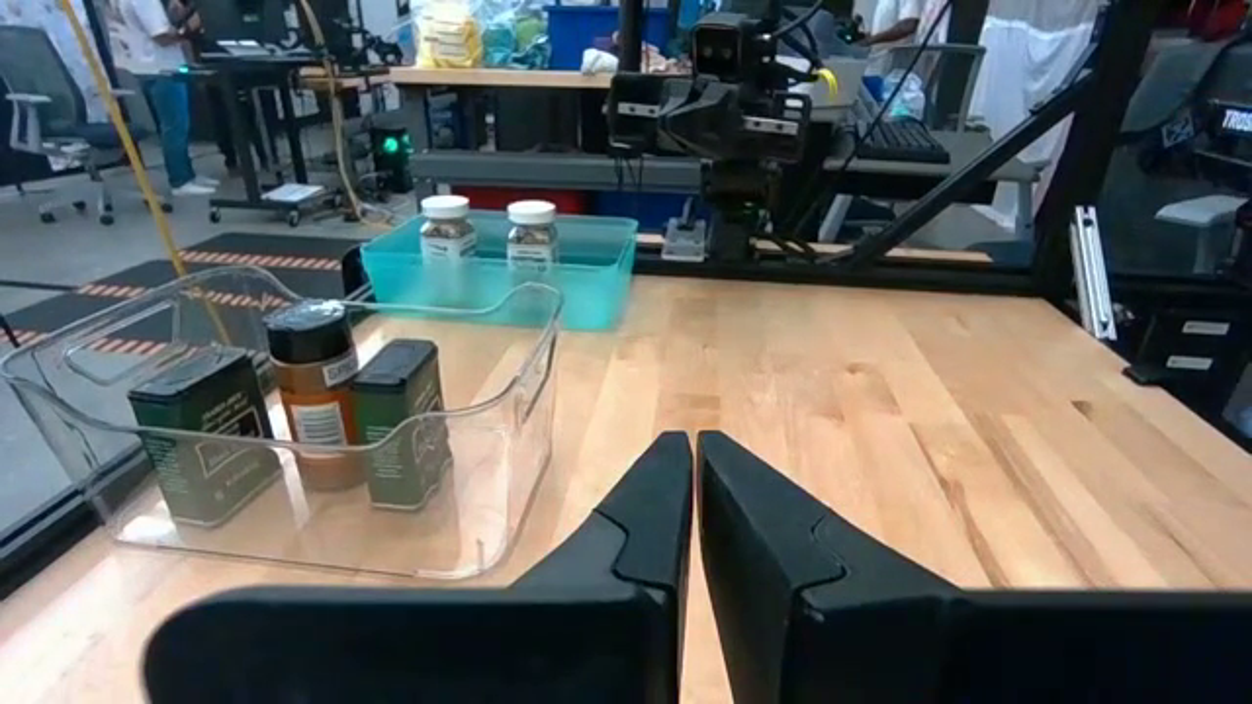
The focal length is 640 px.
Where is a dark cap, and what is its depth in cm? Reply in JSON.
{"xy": [306, 329], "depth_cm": 34.4}
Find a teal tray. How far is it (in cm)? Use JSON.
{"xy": [466, 284], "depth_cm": 60.9}
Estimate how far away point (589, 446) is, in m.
0.440
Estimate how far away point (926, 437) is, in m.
0.458
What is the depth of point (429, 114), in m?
2.325
